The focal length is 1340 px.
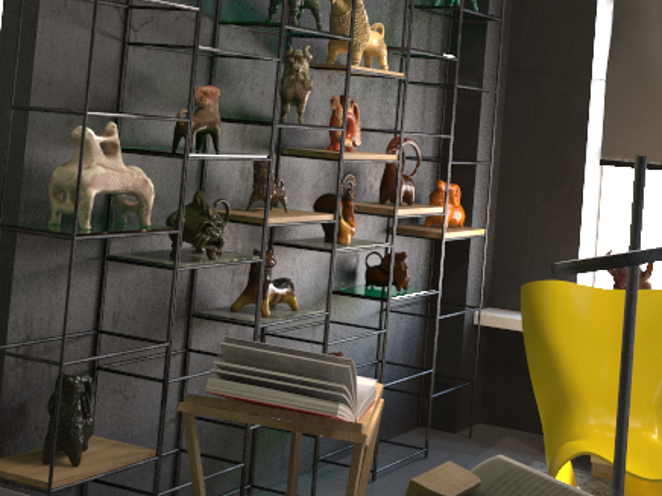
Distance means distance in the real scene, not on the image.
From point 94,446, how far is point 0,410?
1.13 ft

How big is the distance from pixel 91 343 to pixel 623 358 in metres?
2.47

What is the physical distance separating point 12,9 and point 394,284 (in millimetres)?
2363

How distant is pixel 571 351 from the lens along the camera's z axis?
16.4 feet

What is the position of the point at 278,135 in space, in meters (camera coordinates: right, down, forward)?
(-0.20, -0.42, 5.07)

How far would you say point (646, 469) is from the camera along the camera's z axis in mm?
4551

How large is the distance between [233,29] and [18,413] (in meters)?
1.52

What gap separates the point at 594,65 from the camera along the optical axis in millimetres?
6361

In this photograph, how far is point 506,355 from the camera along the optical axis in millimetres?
6637

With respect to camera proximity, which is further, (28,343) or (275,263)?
(275,263)

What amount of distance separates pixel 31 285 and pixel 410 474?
2.26m

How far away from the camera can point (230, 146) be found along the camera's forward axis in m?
4.79

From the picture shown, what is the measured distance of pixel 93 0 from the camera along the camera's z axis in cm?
400

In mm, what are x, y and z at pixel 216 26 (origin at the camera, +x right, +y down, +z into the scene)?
(-397, -761, 4596)

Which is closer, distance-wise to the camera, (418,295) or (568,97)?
(418,295)

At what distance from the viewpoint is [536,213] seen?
6520 mm

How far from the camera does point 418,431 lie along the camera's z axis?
6.46 meters

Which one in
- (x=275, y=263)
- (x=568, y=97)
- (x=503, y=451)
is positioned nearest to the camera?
(x=503, y=451)

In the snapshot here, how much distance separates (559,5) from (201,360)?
2.72 meters

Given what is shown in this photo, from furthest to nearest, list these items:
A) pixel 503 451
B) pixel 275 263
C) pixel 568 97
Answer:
1. pixel 568 97
2. pixel 275 263
3. pixel 503 451

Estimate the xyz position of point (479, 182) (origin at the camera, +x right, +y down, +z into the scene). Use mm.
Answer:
(703, -309, 6388)

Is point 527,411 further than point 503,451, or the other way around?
point 527,411

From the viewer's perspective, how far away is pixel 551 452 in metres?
4.99
